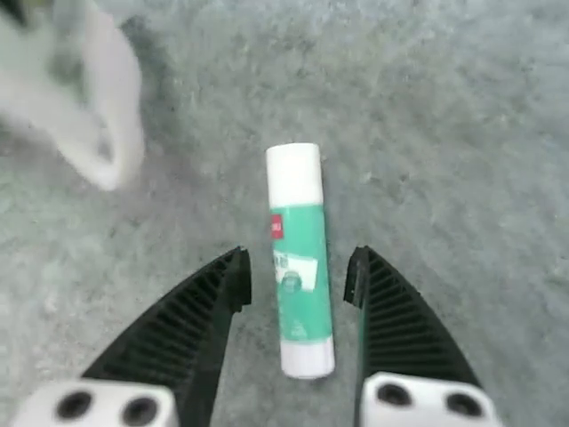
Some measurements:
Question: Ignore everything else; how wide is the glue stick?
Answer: Roughly 2.0cm

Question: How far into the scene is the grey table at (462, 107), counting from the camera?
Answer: Roughly 14.8cm

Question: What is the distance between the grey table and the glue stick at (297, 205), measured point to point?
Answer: Roughly 7.0cm

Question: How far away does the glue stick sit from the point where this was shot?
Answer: Roughly 14.5cm

